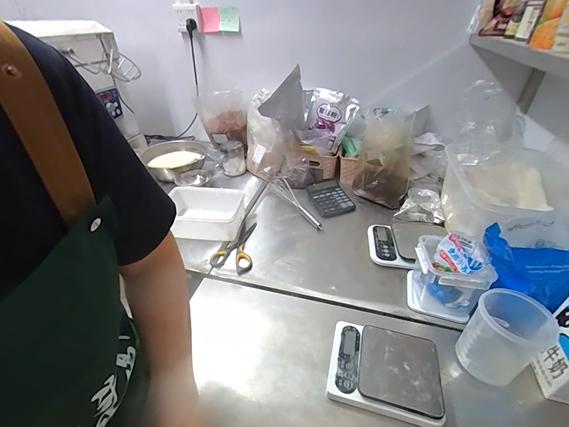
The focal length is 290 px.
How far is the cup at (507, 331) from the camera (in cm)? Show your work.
Edges: (530, 297), (484, 383)
Real span across the line of sight ≈ 16.1 cm
Span in the image = √((530 - 484)² + (383 - 297)²) = 98 px
Distance from the camera = focal length × real span / span in the image = 290 × 16.1 / 98 = 47.6 cm
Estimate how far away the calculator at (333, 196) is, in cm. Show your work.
Edges: (305, 187), (355, 209)
Real span across the line of sight ≈ 17.6 cm
Span in the image = √((355 - 305)² + (209 - 187)²) = 55 px
Distance from the camera = focal length × real span / span in the image = 290 × 17.6 / 55 = 92.8 cm
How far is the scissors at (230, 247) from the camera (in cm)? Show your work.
Edges: (243, 221), (243, 274)
Real span across the line of sight ≈ 14.0 cm
Span in the image = 274 - 221 = 53 px
Distance from the camera = focal length × real span / span in the image = 290 × 14.0 / 53 = 76.6 cm
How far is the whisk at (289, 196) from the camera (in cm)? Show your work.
Edges: (271, 177), (323, 229)
Real span across the line of sight ≈ 23.2 cm
Span in the image = √((323 - 271)² + (229 - 177)²) = 74 px
Distance from the camera = focal length × real span / span in the image = 290 × 23.2 / 74 = 90.9 cm
